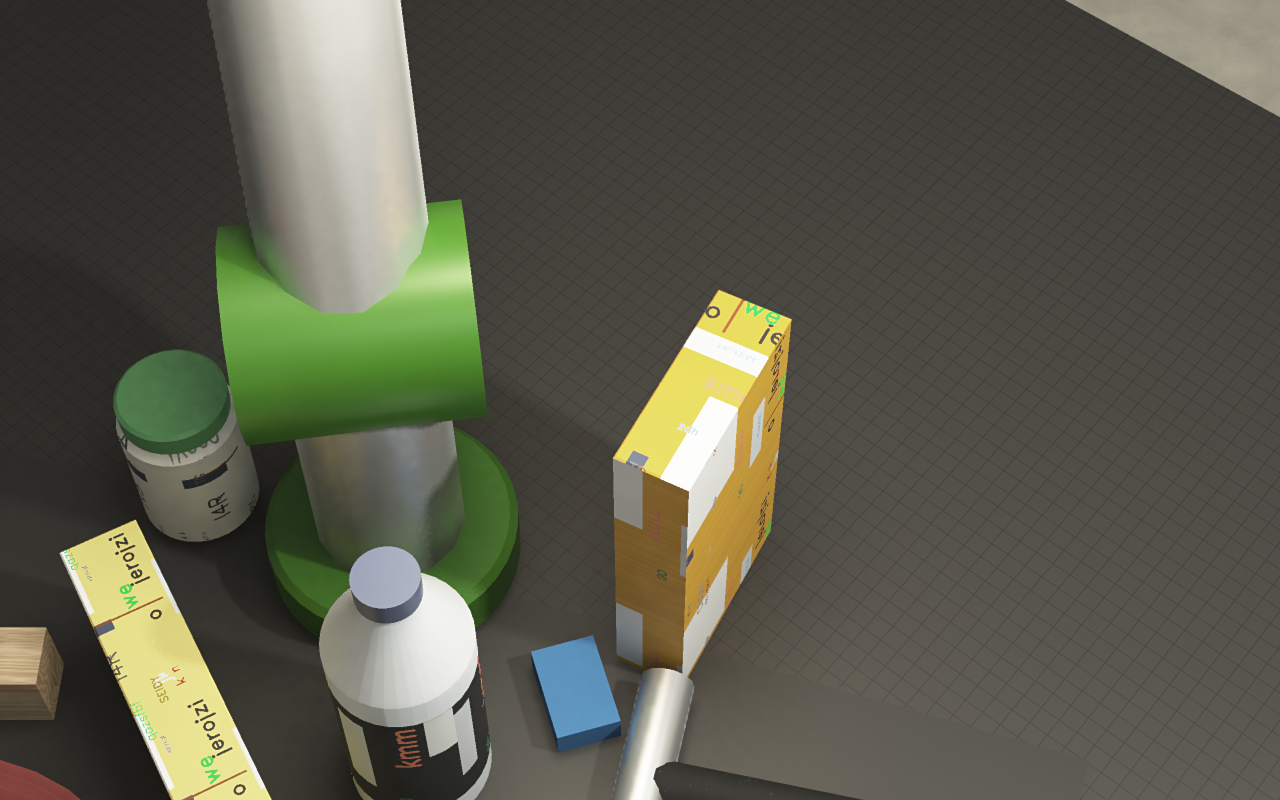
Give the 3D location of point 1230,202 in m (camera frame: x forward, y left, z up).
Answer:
(1.219, -0.347, 0.116)

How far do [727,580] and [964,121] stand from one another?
37.3cm

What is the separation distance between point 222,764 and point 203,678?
0.04 m

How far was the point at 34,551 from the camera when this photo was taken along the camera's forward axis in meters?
1.08

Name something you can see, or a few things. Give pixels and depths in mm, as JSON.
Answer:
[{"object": "jar", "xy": [185, 445], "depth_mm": 1012}, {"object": "block", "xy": [576, 694], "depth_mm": 1016}]

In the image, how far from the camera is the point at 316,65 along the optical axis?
798 mm

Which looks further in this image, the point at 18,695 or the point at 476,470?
the point at 476,470

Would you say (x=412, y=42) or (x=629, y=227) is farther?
(x=412, y=42)

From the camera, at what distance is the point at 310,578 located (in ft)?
3.39

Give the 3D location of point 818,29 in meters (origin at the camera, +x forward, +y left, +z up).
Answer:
(1.300, -0.112, 0.232)

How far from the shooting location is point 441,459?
3.203ft

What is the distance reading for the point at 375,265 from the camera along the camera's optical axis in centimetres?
86.2

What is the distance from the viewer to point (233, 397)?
875 millimetres

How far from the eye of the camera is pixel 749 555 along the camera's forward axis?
3.484 ft

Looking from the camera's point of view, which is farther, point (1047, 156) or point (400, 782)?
point (1047, 156)

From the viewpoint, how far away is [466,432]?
1.13m

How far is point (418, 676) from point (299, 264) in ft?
0.60
